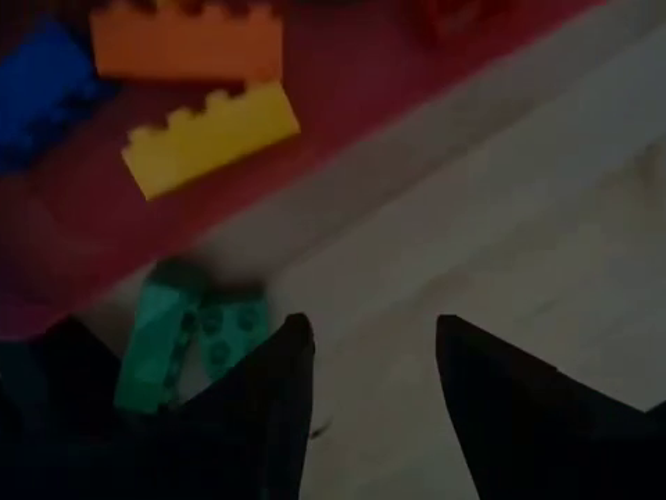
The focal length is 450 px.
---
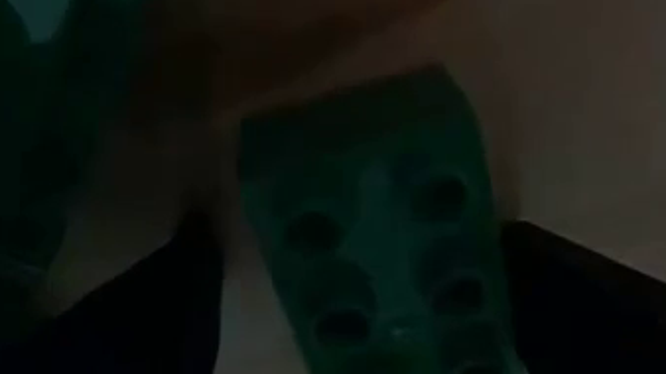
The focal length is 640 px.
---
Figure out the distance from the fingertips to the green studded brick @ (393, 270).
about 0.8 inches
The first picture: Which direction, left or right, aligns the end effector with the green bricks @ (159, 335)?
left
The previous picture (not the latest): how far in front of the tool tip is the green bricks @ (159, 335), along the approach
about 3.3 inches
